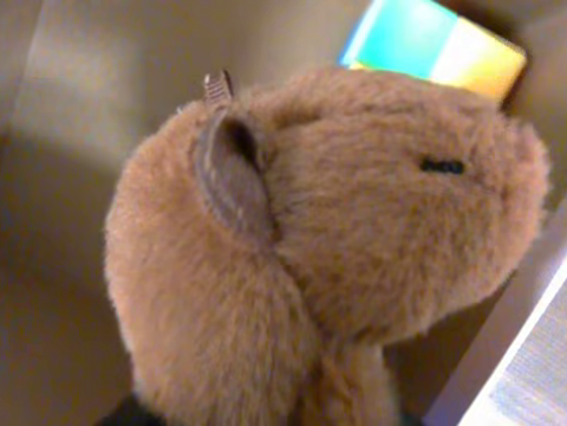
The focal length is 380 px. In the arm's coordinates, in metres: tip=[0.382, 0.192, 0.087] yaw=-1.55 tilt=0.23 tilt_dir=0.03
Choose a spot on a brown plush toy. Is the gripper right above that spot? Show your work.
Brown plush toy: at (327, 212)
Going straight down, the gripper lands at: (266, 245)
Gap right in the picture ≈ 0.012 m
Gap up in the picture ≈ 0.039 m
Picture right, in the arm's axes = (cos(yaw), sin(yaw)) = (cos(-1.55), sin(-1.55)) = (0.021, -1.000)
Picture up, in the arm's axes = (-sin(yaw), cos(yaw)) = (1.000, 0.021)
Move = gap right × picture right + gap up × picture up = 0.012 × (0.021, -1.000) + 0.039 × (1.000, 0.021) = (0.039, -0.011) m
New position = tip + move = (0.382, 0.192) + (0.039, -0.011) = (0.421, 0.181) m
Distance to move = √(0.039² + (-0.011)²) = 0.041 m
Lined up (within 0.02 m)? 0.041 ≥ 0.02, so no
